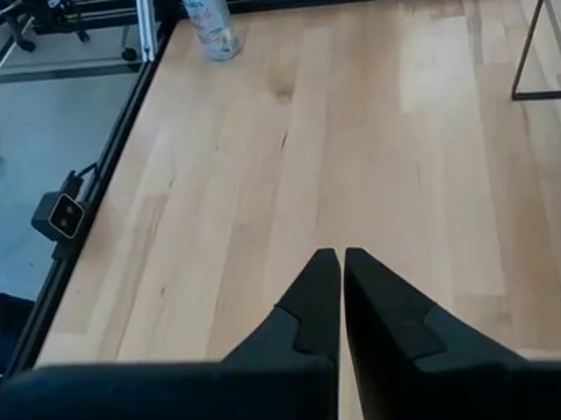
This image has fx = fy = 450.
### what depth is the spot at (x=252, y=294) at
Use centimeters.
46.5 centimeters

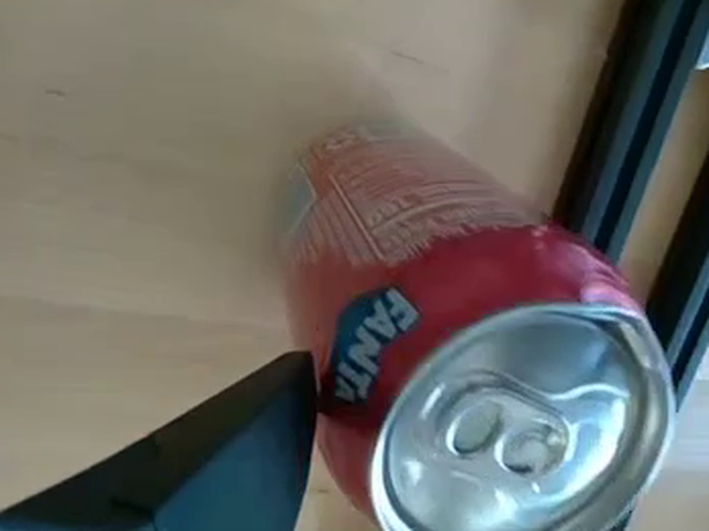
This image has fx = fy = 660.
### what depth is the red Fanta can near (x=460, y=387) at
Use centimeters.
10.3 centimeters

